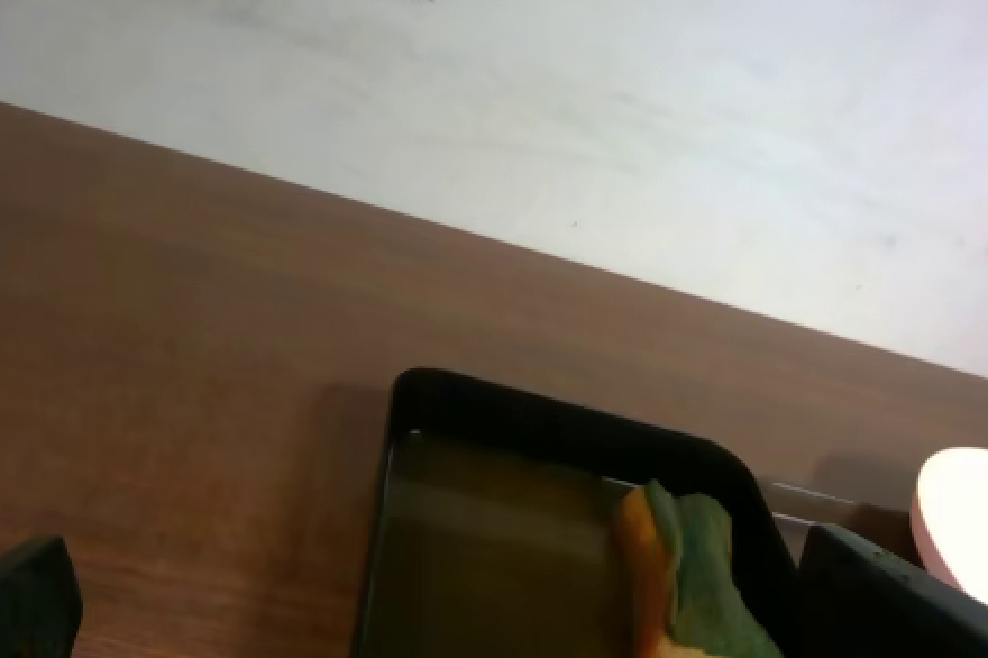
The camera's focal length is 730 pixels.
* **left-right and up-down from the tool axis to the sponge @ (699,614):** 10.5 cm to the right, 17.0 cm down.
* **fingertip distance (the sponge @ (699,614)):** 24.5 cm.
